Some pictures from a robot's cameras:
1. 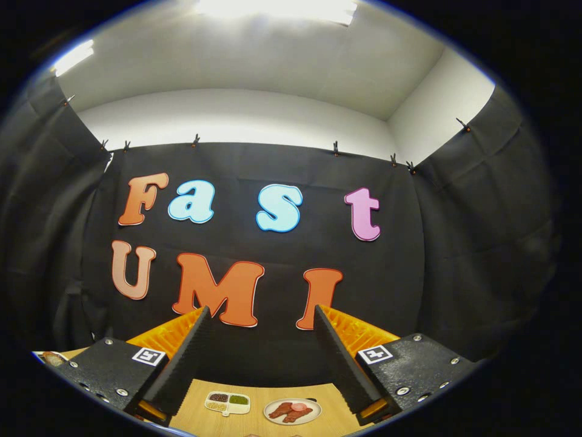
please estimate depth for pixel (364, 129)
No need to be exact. 261 cm
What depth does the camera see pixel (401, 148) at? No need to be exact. 263 cm
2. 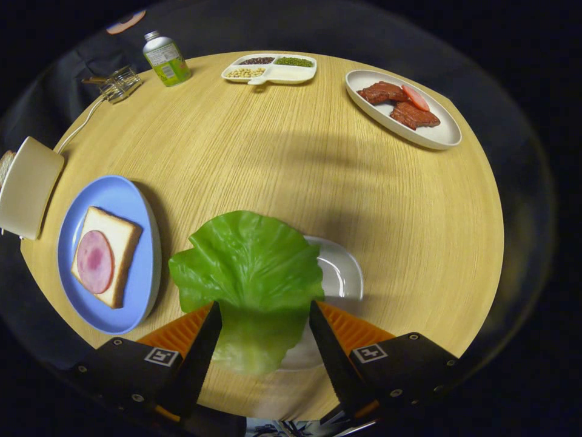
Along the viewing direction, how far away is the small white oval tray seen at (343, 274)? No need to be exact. 16 cm
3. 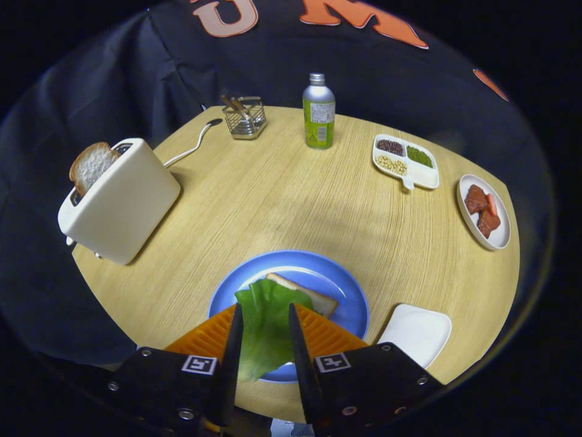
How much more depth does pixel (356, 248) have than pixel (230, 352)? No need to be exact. 21 cm
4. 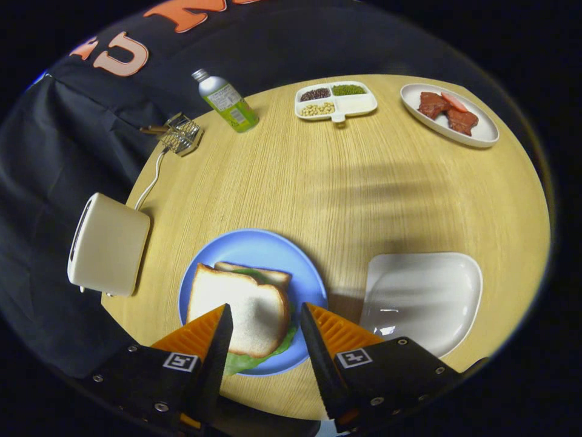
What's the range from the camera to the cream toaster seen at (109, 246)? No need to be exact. 27 cm
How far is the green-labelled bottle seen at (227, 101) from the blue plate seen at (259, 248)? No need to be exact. 31 cm
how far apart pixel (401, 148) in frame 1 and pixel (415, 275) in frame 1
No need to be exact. 270 cm
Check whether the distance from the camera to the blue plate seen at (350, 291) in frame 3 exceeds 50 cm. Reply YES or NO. NO
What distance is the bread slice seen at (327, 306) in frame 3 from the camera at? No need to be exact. 23 cm
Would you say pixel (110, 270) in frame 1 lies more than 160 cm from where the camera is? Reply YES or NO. NO
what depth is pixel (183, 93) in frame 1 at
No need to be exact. 220 cm
